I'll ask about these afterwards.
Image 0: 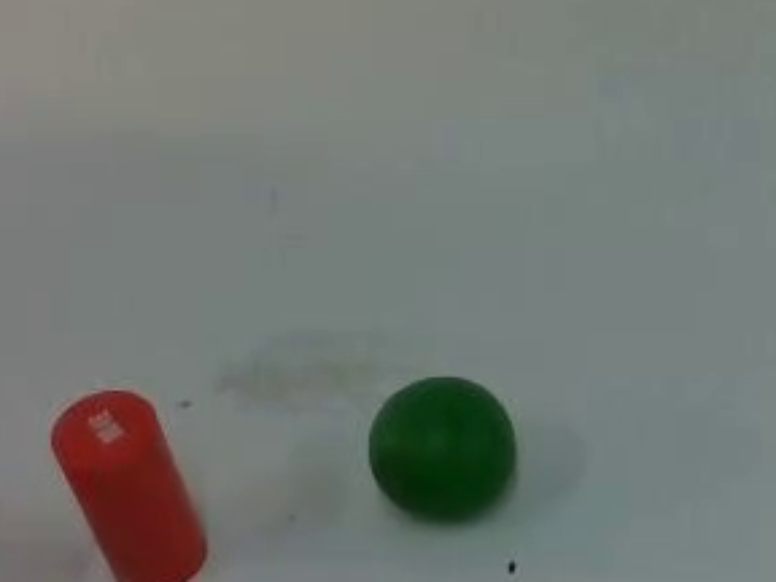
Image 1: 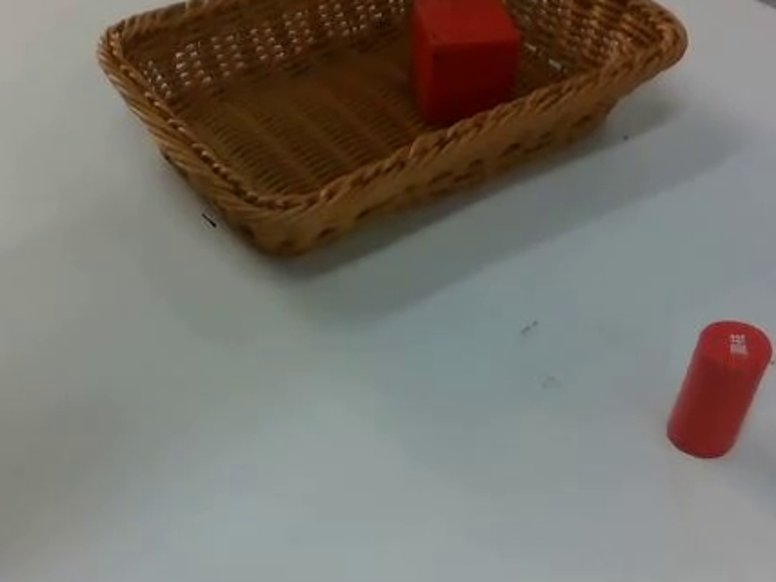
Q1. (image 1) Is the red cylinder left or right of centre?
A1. right

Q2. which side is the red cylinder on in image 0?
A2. left

